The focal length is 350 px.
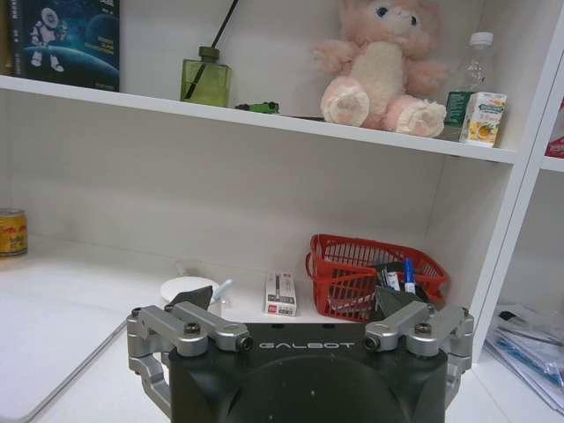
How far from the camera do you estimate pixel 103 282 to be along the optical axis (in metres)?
0.650

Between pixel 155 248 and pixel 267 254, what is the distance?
264 millimetres

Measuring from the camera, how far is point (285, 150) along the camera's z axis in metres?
0.739

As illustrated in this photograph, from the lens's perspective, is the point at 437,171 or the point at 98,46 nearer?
the point at 98,46

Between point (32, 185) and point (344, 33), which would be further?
point (32, 185)

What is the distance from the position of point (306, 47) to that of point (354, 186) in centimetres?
30.2

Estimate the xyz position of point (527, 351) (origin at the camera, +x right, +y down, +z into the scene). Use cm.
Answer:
(40.4, 22.2, 55.5)

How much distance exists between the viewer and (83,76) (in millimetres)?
639

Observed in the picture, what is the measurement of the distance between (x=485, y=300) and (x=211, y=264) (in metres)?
0.547

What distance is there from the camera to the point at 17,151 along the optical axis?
2.554 feet

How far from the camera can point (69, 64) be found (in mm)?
612

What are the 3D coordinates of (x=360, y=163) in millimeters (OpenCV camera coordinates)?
(177, -109, 737)

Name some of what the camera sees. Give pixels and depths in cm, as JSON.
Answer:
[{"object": "flat white box", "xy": [282, 293], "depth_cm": 66.4}]

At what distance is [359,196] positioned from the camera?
75.3 centimetres

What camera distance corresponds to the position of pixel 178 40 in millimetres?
700

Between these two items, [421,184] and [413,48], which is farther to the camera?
[421,184]

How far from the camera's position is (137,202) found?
0.789 meters

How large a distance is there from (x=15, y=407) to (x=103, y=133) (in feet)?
1.861
